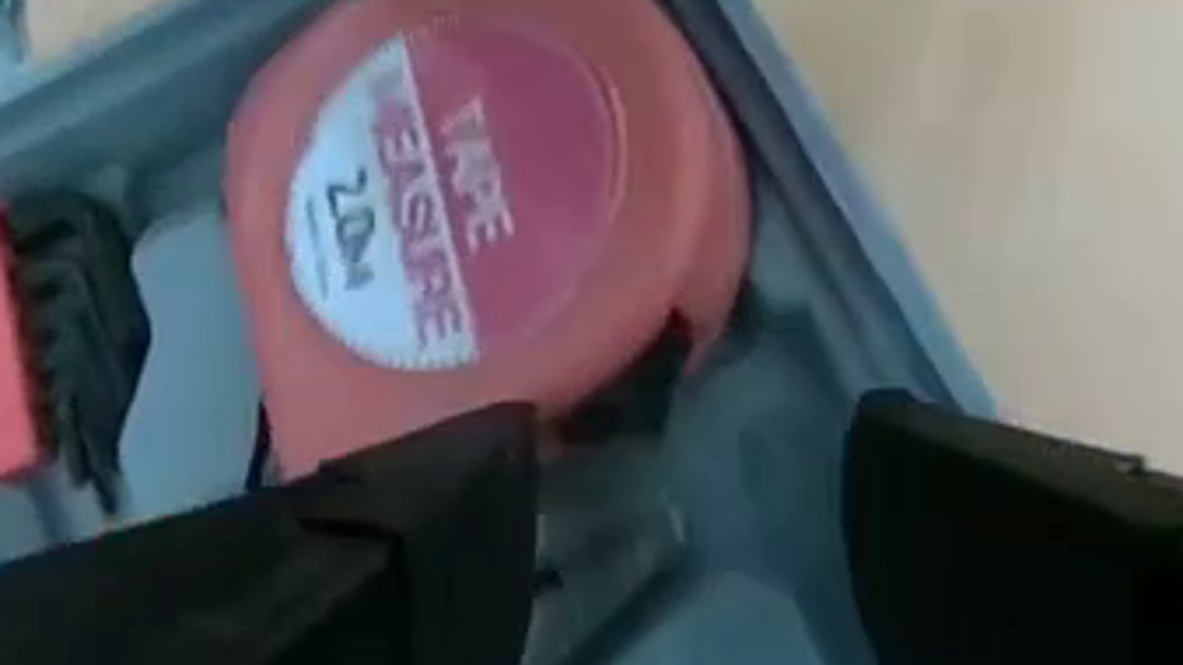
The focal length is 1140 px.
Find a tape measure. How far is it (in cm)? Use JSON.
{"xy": [488, 183], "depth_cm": 12.6}
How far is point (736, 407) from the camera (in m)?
0.130
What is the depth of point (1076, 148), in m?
0.144
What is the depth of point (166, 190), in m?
0.157
